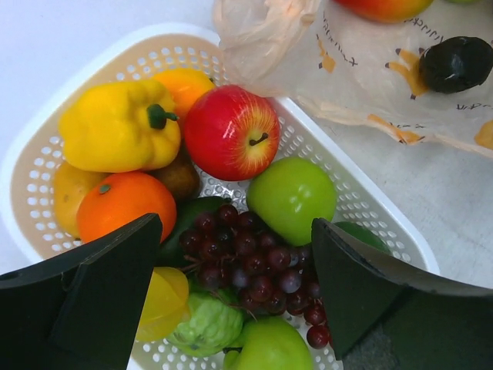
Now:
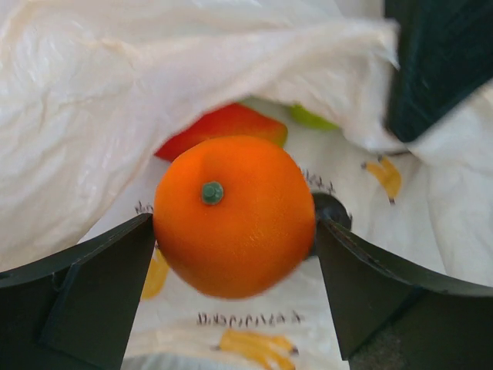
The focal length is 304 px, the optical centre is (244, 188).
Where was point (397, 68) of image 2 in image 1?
out of view
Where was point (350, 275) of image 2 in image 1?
on the gripper
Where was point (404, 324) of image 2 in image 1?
on the gripper
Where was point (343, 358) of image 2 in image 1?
on the gripper
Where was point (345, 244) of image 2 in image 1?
on the gripper
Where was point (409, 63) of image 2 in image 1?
out of view
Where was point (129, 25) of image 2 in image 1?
out of view
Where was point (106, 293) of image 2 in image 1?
on the gripper
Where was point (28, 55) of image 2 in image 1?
out of view
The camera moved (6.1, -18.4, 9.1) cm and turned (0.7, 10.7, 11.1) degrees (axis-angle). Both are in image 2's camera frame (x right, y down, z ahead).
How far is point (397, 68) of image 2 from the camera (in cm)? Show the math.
Same point in image 1: out of view, so can't triangulate
Estimated depth ~ 10.2 cm
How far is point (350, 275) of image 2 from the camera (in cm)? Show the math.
Same point in image 1: it moves with the camera, so can't triangulate
Estimated depth ~ 10.2 cm
